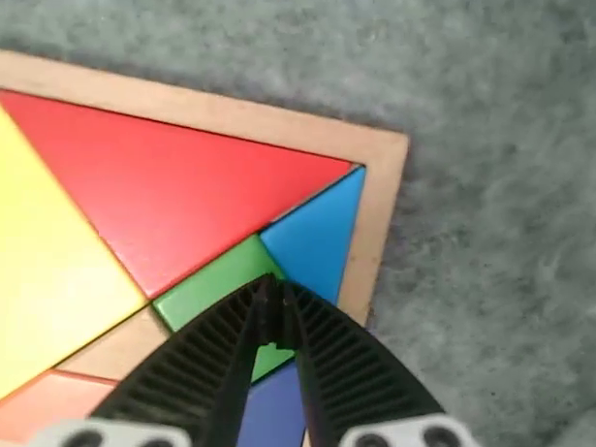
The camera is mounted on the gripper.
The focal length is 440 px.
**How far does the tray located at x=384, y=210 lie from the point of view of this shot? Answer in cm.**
Maybe 12.3 cm.

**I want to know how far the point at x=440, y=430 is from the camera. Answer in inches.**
Looks like 3.0 in.

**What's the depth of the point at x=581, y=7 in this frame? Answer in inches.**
4.7 in.

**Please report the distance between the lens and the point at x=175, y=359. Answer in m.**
It's roughly 0.092 m from the lens.

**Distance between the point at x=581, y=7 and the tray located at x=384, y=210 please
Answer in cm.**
Just about 7.7 cm.

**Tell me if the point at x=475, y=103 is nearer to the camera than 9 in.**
Yes

